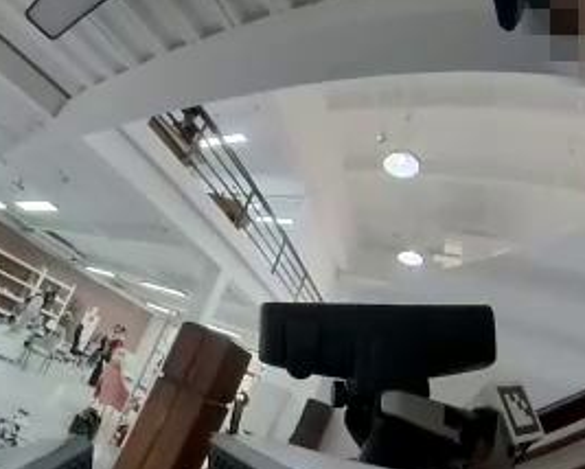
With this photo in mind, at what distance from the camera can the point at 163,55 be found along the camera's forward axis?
1.68m

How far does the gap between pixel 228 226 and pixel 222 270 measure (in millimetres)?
561

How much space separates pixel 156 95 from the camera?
5.519 feet

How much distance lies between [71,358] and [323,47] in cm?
682.1

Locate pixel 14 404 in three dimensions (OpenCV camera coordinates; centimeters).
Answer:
(-325.6, 213.0, 274.7)

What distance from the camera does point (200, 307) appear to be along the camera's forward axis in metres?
3.87

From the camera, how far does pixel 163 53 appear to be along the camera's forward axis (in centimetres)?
168.6

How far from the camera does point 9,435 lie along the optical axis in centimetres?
153.8

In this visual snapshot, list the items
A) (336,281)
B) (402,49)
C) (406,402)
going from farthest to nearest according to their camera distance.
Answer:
(336,281) → (402,49) → (406,402)

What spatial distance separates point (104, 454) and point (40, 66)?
11.619 ft

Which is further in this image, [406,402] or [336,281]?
[336,281]

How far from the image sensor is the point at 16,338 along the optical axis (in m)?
4.40

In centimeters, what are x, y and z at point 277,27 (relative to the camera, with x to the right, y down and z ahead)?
(-1.0, -87.1, 136.3)

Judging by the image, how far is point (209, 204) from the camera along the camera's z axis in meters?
3.54

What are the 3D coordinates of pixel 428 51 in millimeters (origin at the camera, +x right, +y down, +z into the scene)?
(493, -610, 1149)

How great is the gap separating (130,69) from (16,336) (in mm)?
5586

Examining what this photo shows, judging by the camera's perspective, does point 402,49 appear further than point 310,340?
Yes

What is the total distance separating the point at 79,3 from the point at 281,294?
480.5 centimetres

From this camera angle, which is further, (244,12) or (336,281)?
(336,281)

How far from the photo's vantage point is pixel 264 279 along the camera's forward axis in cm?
484.5

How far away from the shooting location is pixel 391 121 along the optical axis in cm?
578.3

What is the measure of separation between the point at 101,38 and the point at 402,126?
508.0cm

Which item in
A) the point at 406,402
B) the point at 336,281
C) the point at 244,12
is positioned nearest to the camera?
the point at 406,402
